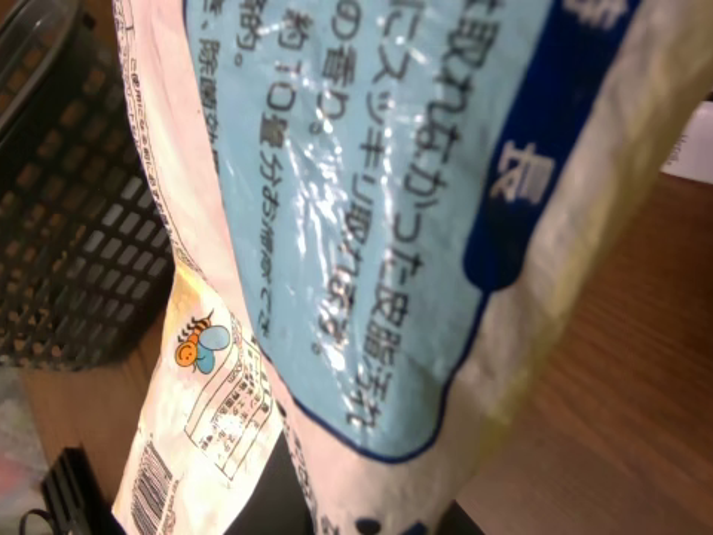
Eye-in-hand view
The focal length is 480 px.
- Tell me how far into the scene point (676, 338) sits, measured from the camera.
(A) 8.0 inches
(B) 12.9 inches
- B
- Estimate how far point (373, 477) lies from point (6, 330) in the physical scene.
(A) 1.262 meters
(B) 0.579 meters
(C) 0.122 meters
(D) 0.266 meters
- B
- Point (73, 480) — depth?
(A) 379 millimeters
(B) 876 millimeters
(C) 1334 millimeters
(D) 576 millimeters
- D
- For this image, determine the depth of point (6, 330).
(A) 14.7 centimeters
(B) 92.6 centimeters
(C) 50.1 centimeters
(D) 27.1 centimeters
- C
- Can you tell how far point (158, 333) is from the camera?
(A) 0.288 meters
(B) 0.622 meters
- B
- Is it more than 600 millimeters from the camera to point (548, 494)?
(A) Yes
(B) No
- B
